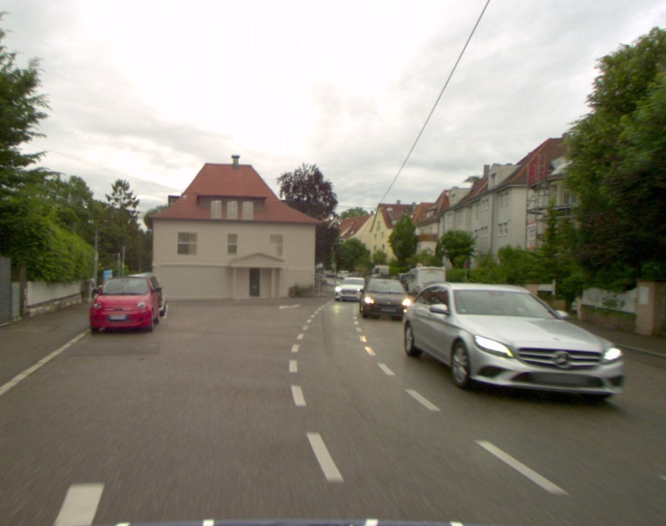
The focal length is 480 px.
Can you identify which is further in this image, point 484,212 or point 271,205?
point 484,212

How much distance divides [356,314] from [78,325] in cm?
988

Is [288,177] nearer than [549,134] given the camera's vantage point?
Yes

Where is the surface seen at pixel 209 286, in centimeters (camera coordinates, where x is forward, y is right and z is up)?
(3386, -900, -165)

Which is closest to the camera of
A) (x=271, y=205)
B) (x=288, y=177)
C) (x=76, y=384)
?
(x=76, y=384)

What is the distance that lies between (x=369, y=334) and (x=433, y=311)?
4.05 m

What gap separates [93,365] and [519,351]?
6.61 m

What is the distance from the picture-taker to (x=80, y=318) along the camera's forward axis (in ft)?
51.9

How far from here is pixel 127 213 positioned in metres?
70.5

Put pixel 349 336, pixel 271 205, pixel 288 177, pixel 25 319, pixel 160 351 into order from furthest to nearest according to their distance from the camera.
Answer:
pixel 288 177
pixel 271 205
pixel 25 319
pixel 349 336
pixel 160 351

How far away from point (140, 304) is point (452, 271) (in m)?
41.9

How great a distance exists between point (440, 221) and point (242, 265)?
45.9 m

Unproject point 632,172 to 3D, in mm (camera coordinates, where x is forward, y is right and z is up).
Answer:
(15772, 7740, 2431)

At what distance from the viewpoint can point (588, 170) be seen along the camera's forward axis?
29996 mm

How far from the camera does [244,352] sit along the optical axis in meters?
9.59

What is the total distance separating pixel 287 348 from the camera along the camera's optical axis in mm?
10165

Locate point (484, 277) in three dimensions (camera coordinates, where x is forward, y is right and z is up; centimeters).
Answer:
(4032, 1065, -112)

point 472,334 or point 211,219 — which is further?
point 211,219

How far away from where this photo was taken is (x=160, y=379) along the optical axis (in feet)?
23.3

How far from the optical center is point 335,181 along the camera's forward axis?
5291cm

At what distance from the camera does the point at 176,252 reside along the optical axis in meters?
41.1

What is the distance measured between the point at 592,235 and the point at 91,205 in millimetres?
38452

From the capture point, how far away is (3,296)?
11626 mm
